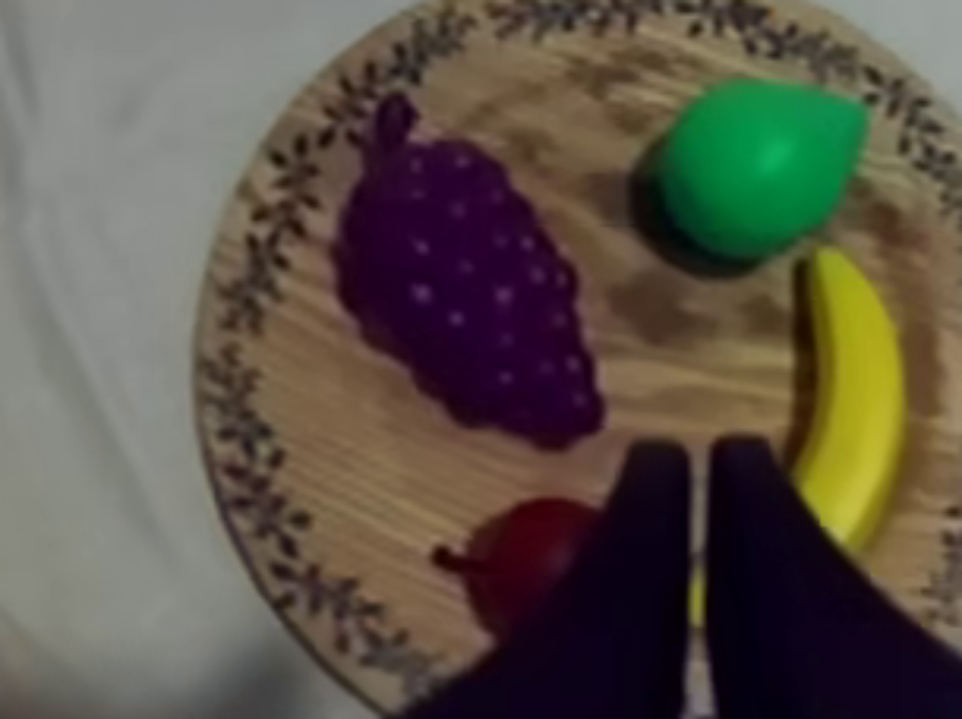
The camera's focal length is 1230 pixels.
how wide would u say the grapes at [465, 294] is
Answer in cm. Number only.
7.1
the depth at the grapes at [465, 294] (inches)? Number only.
15.9
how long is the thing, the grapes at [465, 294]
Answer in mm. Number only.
118
